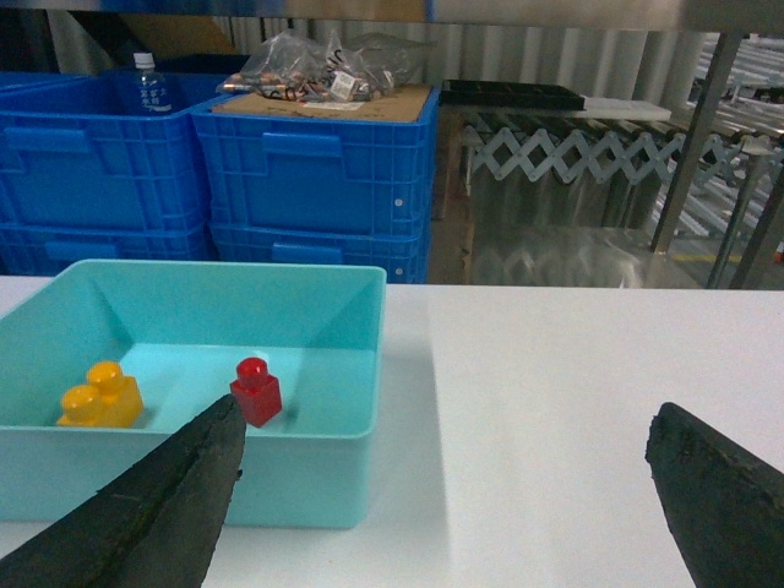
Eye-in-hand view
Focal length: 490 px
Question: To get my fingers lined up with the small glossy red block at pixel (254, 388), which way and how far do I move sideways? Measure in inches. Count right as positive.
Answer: -5.2

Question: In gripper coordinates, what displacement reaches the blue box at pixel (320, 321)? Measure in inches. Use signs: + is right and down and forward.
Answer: -3.8, 8.0, 14.2

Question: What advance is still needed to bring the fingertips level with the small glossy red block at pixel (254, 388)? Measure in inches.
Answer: 9.6

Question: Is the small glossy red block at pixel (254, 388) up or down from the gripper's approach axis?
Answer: down

